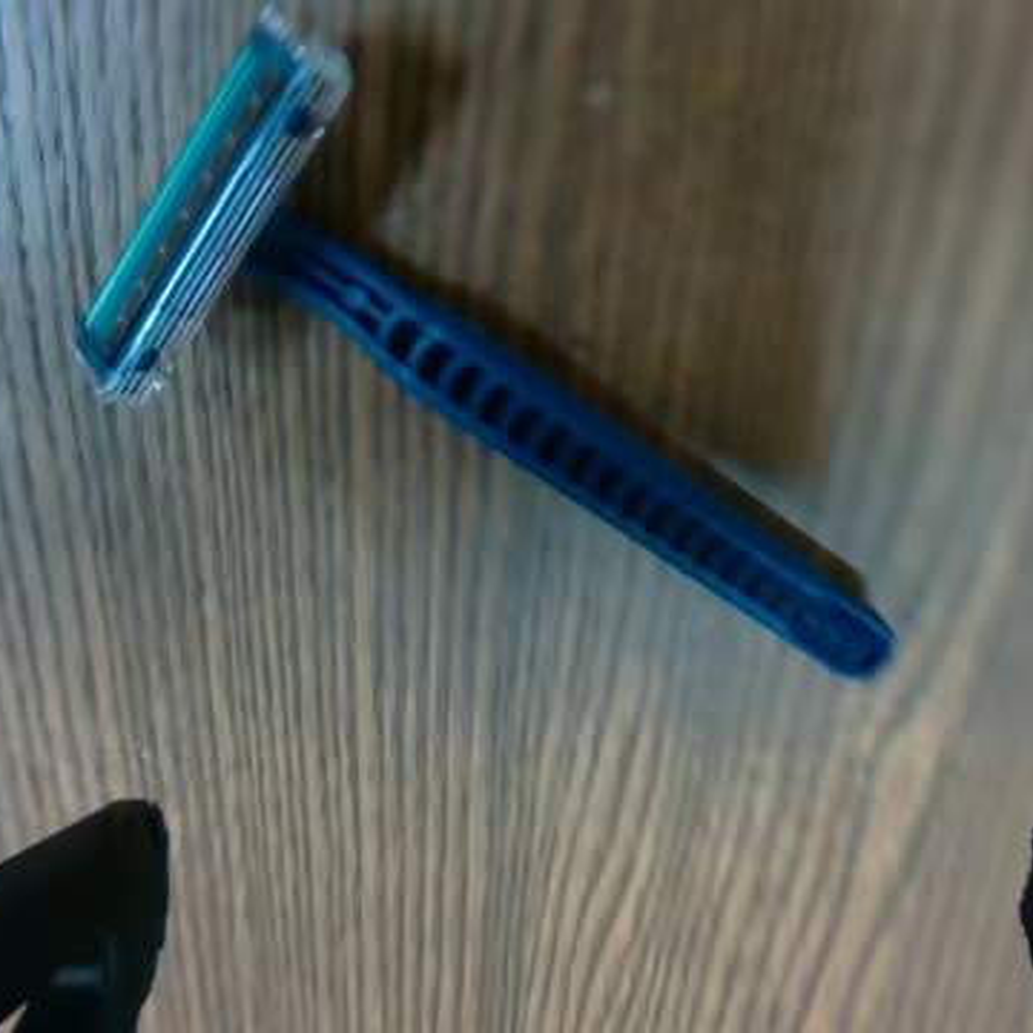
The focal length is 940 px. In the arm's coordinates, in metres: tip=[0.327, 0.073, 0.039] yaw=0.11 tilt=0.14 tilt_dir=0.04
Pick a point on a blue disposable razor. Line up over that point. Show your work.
Blue disposable razor: pixel (213, 225)
Where the gripper would land: (552, 600)
Error right in the image ≈ -0.034 m
Error up in the image ≈ 0.057 m
Image right, in the arm's axes = (cos(yaw), sin(yaw)) = (cos(0.11), sin(0.11)) = (0.994, 0.110)
Image up, in the arm's axes = (-sin(yaw), cos(yaw)) = (-0.110, 0.994)
Move = error right × image right + error up × image up = -0.034 × (0.994, 0.110) + 0.057 × (-0.110, 0.994) = (-0.040, 0.053) m
Goal = tip + move = (0.327, 0.073) + (-0.040, 0.053) = (0.287, 0.126) m
Length of the move = √((-0.040)² + 0.053²) = 0.066 m
Already lined up (within 0.02 m)? 0.066 ≥ 0.02, so no
